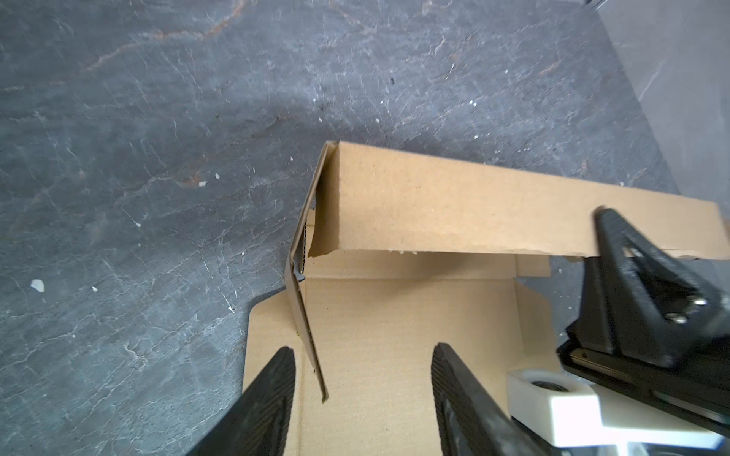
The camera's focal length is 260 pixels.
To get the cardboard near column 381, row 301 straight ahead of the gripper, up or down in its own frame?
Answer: Down.
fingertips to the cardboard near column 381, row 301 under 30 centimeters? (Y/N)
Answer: Y.
